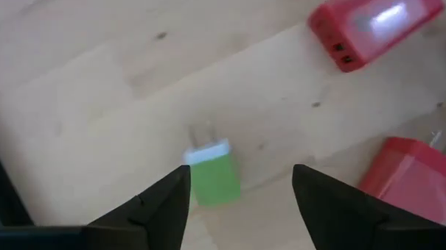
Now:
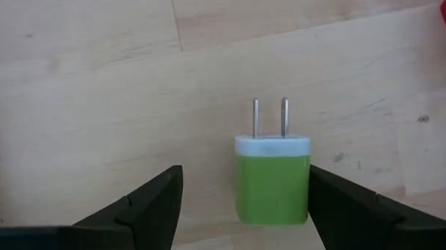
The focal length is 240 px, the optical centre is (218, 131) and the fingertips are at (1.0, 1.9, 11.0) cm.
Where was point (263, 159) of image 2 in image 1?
[202, 163]
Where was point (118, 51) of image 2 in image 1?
[96, 110]
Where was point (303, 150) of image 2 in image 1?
[223, 151]
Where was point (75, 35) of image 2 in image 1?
[66, 106]
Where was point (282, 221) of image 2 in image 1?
[226, 197]
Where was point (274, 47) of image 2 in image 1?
[197, 82]
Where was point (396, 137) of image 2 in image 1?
[299, 122]
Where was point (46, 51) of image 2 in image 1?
[50, 120]
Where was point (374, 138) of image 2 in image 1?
[283, 126]
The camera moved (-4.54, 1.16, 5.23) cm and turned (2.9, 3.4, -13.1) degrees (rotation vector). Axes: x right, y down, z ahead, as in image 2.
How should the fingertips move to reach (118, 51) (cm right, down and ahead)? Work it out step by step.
Same point in image 1: (96, 110)
Lens distortion: small
With the camera's turn undone = (96, 110) rotated by (-2.9, -3.4, 13.1) degrees = (85, 92)
Shift in y = 92 − 51 = 41 px
Pixels from centre = 92 − 131 = -39 px
Depth = (focal length × move down − pixels from centre × move ahead) / shift = (240 × 1.16 − (-39) × 5.23) / 41 = (278.4 − (-203.97)) / 41 = 482.37 / 41 = 11.8 cm
Right of the camera = (x − centre x) × depth / focal length = (118 − 218) × 11.8 / 240 = -4.9 cm
Down from the camera = (y − centre y) × depth / focal length = (51 − 131) × 11.8 / 240 = -3.9 cm
Offset = (right, down, depth) − fingertips = (-4.9, -3.9, 11.8) − (1.0, 1.9, 11.0) = (-5.9, -5.8, 0.8) cm
If I closed now, would that point be between the fingertips? no
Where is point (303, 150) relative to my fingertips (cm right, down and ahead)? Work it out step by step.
Same point in image 1: (223, 151)
Lens distortion: small
With the camera's turn undone = (223, 151) rotated by (-2.9, -3.4, 13.1) degrees = (203, 162)
Shift in x = 203 − 303 = -100 px
Pixels from centre = 203 − 218 = -15 px
Depth = (focal length × move right − pixels from centre × move ahead) / shift = (240 × (-4.54) − (-15) × 5.23) / (-100) = (-1089.6 − (-78.45)) / (-100) = -1011.15 / (-100) = 10.1 cm
Right of the camera = (x − centre x) × depth / focal length = (303 − 218) × 10.1 / 240 = 3.6 cm
Down from the camera = (y − centre y) × depth / focal length = (150 − 131) × 10.1 / 240 = 0.8 cm
Offset = (right, down, depth) − fingertips = (3.6, 0.8, 10.1) − (1.0, 1.9, 11.0) = (2.6, -1.1, -0.9) cm
If I closed now, would that point be between the fingertips? maybe
